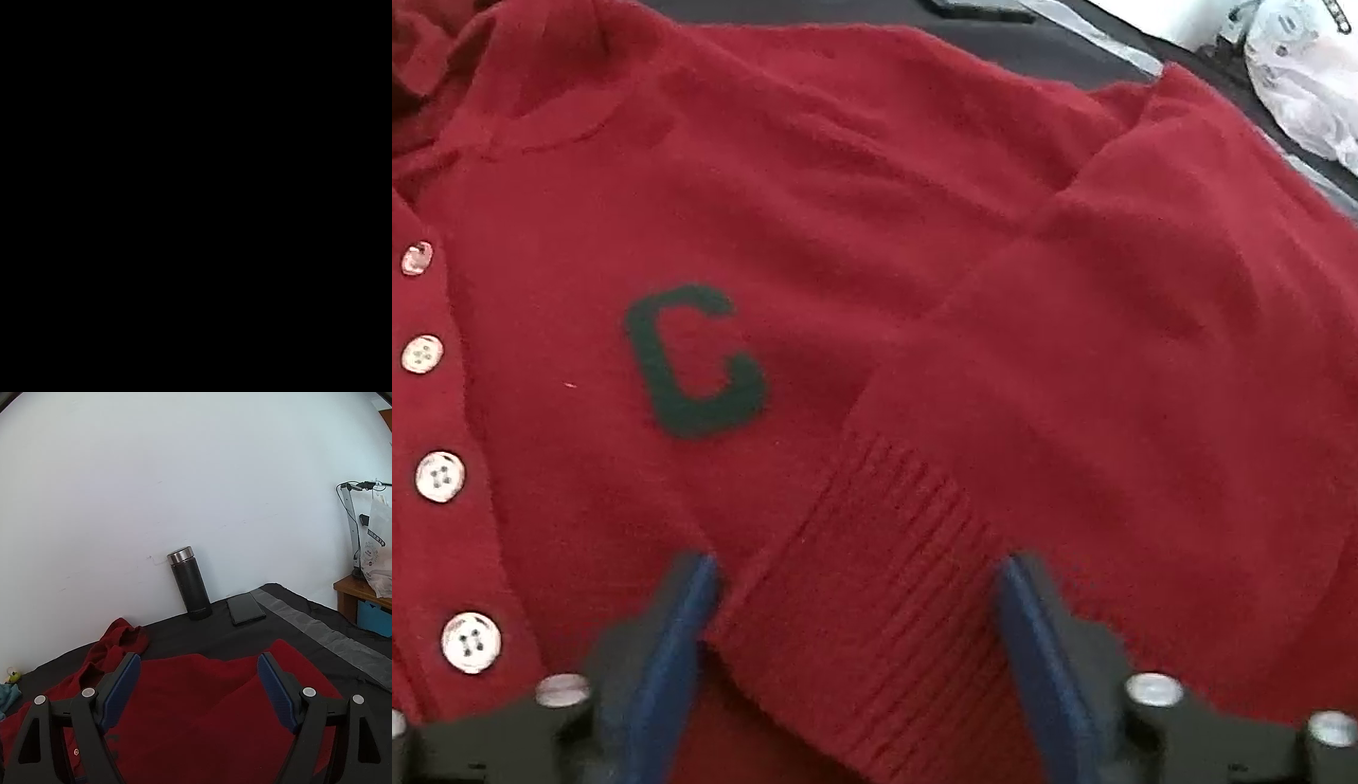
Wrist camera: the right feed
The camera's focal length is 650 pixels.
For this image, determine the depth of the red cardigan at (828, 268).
about 18.3 centimeters
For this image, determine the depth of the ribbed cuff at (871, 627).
about 11.7 centimeters
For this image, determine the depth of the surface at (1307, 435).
about 16.2 centimeters
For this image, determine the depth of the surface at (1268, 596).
about 13.0 centimeters
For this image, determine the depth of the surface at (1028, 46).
about 35.7 centimeters
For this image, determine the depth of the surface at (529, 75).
about 20.8 centimeters
